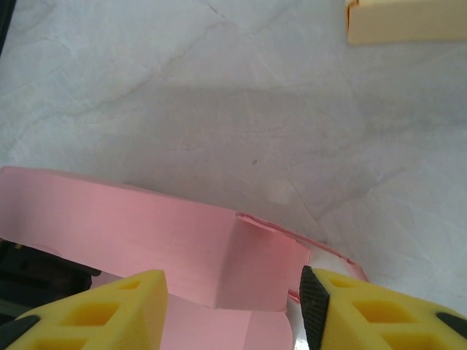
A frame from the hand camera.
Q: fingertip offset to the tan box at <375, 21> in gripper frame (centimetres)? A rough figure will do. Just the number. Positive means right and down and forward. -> [8, -8, 12]
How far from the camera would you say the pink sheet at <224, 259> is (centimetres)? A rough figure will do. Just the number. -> 11
